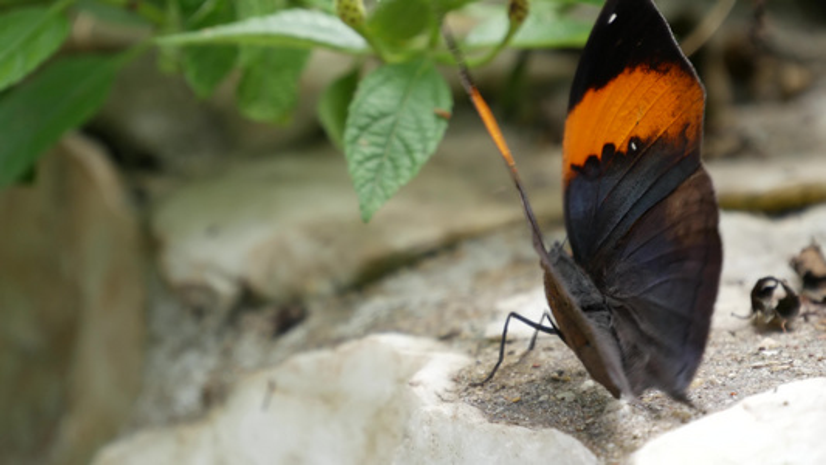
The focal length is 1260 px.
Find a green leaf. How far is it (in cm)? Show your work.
Position in the image: (279, 33)
Edge pixels: (157, 39), (355, 31)
Apparent size = √((355 - 157)² + (39 - 31)²) = 198 px
Real size ≈ 4.2 cm
Distance = focal length × real size / apparent size = 1260 × 4.2 / 198 = 26.7 cm
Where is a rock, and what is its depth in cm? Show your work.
Position in the image: (326, 227)
Edge pixels: (161, 251), (555, 183)
Apparent size = √((555 - 161)² + (251 - 183)²) = 400 px
Real size ≈ 10.4 cm
Distance = focal length × real size / apparent size = 1260 × 10.4 / 400 = 32.8 cm
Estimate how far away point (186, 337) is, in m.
0.321
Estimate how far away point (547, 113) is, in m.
0.395
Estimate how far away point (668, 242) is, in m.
0.227
